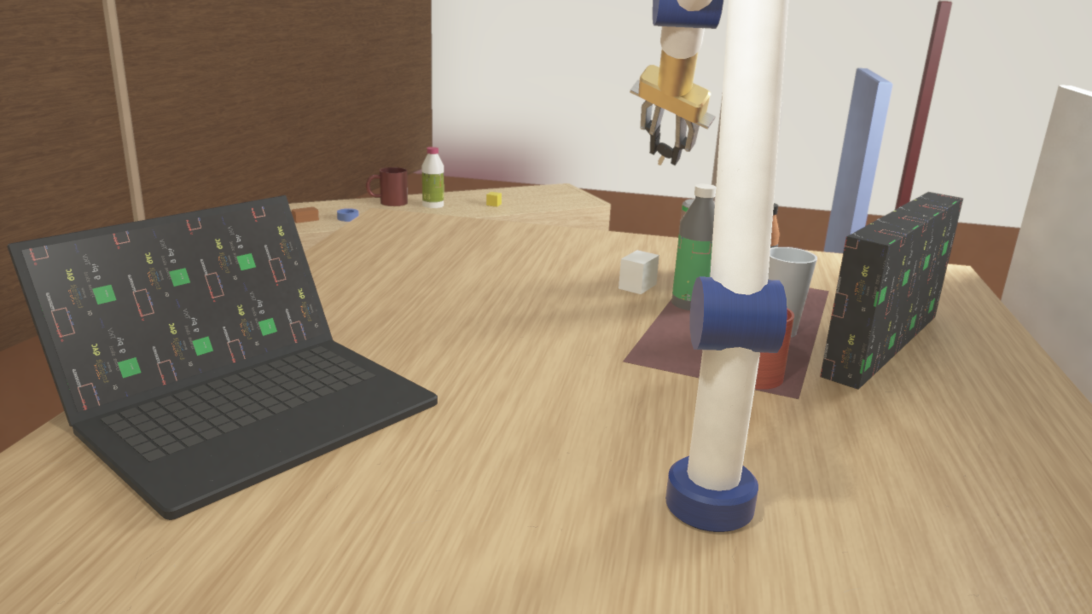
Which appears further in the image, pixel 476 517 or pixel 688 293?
pixel 688 293

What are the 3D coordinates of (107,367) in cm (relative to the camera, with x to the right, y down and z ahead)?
(-46.0, 6.4, 87.4)

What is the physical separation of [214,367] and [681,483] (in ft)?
1.789

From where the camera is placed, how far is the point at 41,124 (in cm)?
307.5

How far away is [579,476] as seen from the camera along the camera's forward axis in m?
0.819

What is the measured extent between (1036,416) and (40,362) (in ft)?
10.279

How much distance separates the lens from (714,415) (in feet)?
2.364

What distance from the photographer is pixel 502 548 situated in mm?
711

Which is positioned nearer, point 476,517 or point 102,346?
point 476,517

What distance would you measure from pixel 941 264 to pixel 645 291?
0.426 meters

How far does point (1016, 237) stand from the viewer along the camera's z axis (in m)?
5.115

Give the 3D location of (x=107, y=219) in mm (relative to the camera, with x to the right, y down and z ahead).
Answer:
(-1804, -360, 3437)

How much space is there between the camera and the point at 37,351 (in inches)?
121.04

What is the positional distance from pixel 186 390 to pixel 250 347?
9.1 cm

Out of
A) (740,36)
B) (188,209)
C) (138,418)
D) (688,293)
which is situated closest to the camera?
(740,36)

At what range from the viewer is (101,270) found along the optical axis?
2.909ft

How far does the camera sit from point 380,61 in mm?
5295
